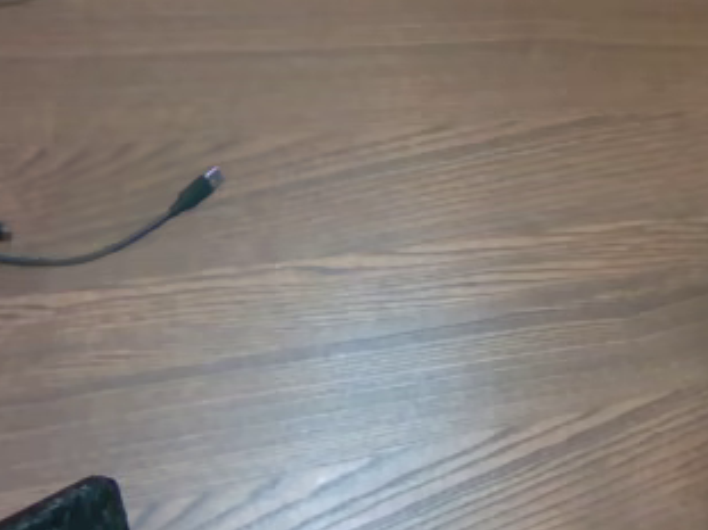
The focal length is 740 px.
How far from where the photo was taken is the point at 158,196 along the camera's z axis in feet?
2.029

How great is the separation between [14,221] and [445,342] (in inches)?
13.03

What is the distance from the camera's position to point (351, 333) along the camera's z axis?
58.8 centimetres

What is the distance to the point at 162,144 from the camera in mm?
639

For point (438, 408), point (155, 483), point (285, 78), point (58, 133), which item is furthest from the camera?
point (285, 78)

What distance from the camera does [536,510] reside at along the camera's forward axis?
54.4cm

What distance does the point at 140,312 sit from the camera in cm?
57.8

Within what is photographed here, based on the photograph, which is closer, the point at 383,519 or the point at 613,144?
the point at 383,519

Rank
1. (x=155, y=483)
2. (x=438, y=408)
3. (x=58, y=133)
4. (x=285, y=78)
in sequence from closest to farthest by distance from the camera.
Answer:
(x=155, y=483)
(x=438, y=408)
(x=58, y=133)
(x=285, y=78)

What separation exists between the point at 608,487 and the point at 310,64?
0.451 metres

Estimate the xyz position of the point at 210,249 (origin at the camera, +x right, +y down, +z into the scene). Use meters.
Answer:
(-0.107, -0.012, 0.605)

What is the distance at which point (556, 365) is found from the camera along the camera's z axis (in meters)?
0.595

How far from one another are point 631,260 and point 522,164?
0.135 m

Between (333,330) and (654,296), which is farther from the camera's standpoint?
(654,296)

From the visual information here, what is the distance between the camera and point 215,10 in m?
0.704

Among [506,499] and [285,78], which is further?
[285,78]

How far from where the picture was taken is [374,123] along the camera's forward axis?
0.673 meters

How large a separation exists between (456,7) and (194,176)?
0.320 meters

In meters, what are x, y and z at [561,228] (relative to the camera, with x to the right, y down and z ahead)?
(0.188, -0.033, 0.652)

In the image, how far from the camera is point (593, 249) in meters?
0.647

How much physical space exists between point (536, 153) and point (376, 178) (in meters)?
0.157

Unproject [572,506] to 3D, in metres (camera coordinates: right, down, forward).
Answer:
(0.167, 0.186, 0.548)

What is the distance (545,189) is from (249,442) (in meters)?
0.338
